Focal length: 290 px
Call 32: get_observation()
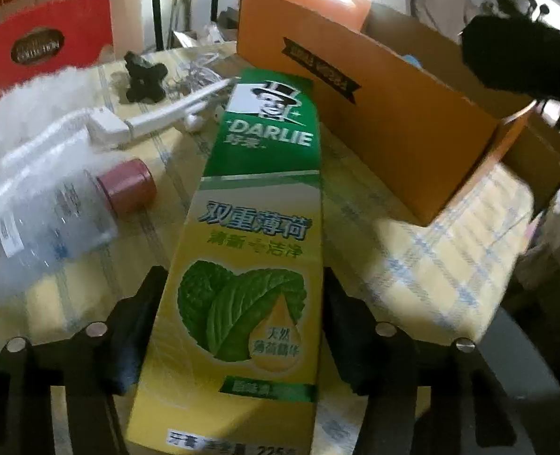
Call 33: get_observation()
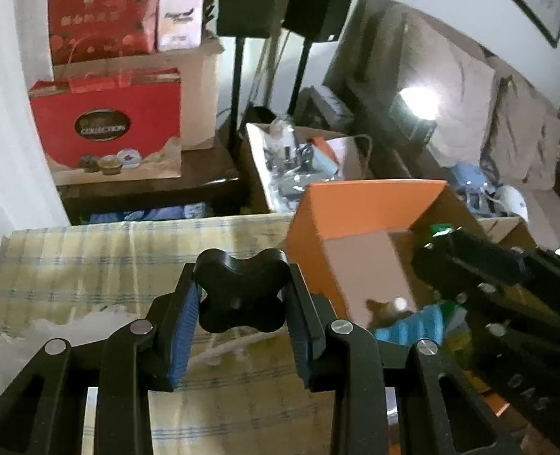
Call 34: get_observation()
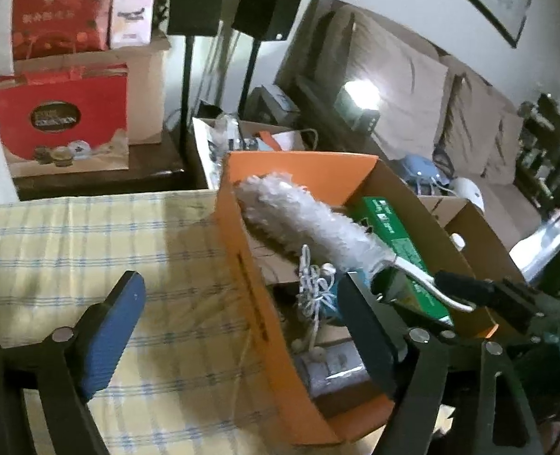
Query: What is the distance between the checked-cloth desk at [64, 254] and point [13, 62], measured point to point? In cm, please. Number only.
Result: 48.3
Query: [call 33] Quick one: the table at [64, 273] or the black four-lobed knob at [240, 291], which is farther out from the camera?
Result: table
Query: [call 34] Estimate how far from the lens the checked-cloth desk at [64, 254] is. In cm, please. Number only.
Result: 25.2
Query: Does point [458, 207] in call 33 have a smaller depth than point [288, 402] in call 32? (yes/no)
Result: no
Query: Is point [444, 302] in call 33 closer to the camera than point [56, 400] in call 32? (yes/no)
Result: no
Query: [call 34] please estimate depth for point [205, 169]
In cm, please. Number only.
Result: 61.0
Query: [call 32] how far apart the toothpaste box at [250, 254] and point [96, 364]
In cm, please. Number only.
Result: 6.4
